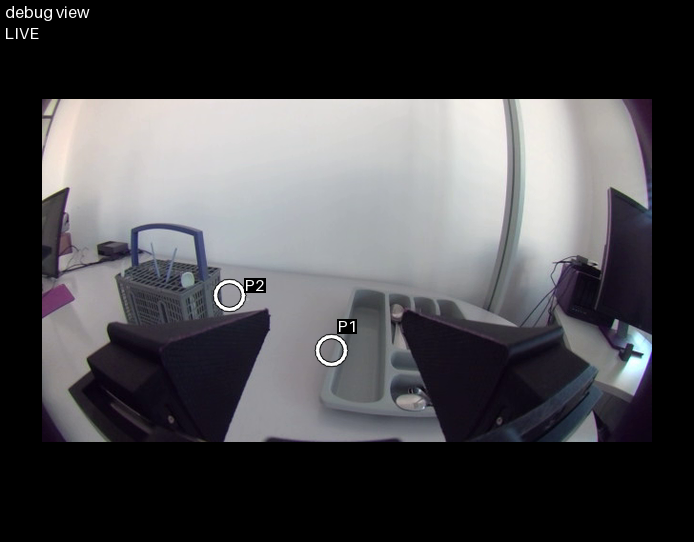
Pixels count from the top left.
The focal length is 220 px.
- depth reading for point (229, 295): 54.4cm
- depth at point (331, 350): 38.4cm
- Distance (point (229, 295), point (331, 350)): 33.8cm
